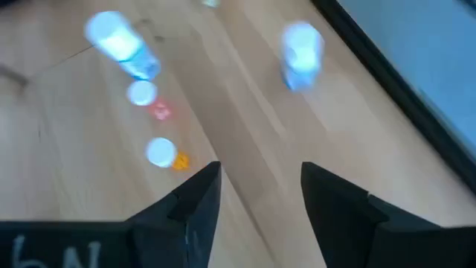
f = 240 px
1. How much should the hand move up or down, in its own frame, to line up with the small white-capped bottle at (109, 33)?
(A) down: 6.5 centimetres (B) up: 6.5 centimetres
(B)
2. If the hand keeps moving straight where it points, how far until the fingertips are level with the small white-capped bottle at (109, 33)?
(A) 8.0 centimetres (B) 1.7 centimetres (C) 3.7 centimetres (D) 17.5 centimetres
(D)
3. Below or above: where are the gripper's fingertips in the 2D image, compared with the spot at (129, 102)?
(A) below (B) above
(A)
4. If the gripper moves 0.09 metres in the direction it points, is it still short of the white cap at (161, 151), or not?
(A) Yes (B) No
(A)
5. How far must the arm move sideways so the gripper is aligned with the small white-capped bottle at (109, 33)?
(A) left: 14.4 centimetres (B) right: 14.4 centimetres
(A)
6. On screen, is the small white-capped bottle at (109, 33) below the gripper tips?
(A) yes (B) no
(B)
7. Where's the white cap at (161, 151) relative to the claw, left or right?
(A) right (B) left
(B)
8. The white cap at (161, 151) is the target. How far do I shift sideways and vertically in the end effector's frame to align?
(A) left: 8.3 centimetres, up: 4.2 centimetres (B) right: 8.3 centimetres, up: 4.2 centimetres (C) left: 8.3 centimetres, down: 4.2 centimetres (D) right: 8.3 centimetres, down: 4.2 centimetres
(C)
